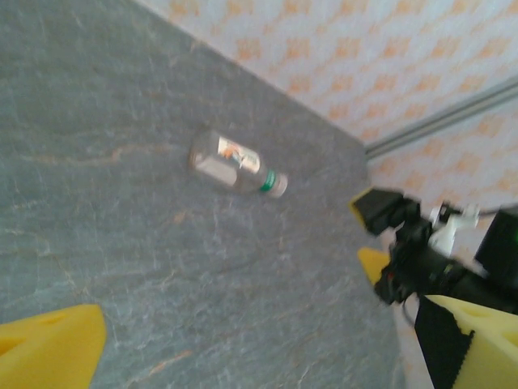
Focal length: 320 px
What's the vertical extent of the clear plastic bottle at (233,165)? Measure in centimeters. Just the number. 6.0
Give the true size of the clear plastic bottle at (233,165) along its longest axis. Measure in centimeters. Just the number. 16.5
